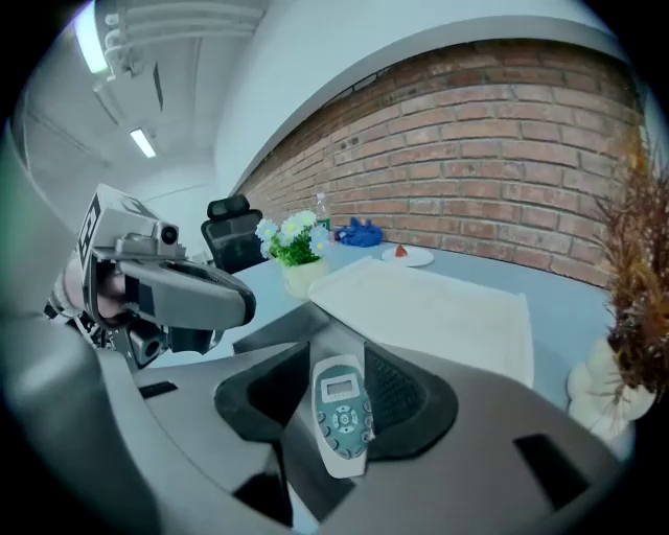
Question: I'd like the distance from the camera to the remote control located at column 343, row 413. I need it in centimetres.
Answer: 10.9

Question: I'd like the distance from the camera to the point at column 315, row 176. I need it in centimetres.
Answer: 83.4

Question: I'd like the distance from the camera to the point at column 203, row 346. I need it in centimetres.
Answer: 10.6

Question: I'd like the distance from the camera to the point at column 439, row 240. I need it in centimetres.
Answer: 48.5

